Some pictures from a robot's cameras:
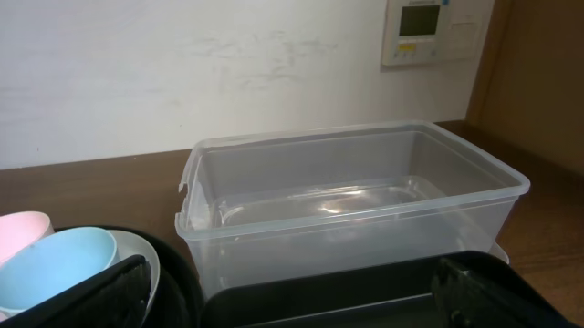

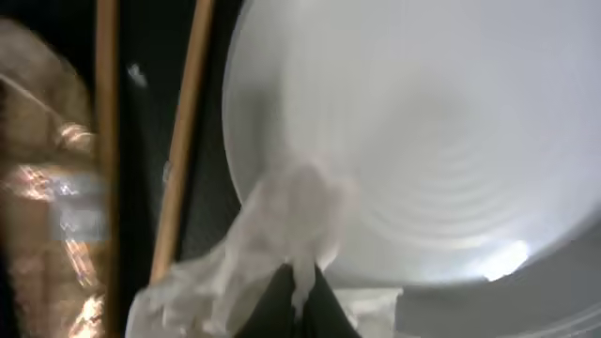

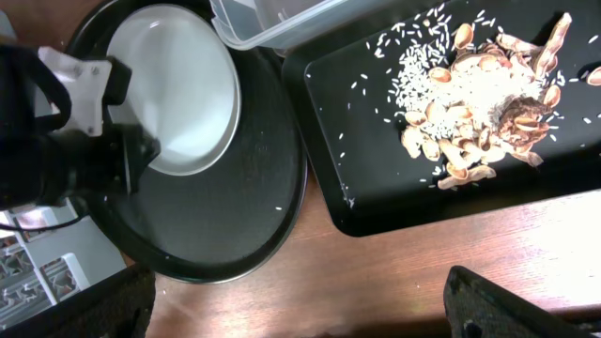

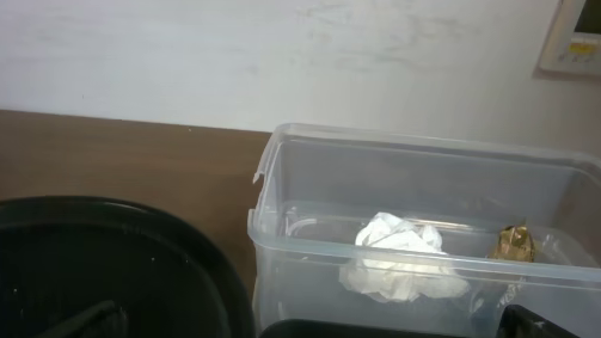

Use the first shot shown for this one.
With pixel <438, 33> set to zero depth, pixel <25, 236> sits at -33.7 centimeters.
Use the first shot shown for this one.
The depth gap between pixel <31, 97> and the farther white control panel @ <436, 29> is 8.7 centimeters.
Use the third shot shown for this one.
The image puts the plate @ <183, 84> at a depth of 35.8 centimeters.
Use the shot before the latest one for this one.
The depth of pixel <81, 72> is 27.7 centimeters.
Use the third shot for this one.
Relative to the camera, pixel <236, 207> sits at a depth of 37.9 centimeters.
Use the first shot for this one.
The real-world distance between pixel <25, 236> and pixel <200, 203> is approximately 15.4 centimeters.
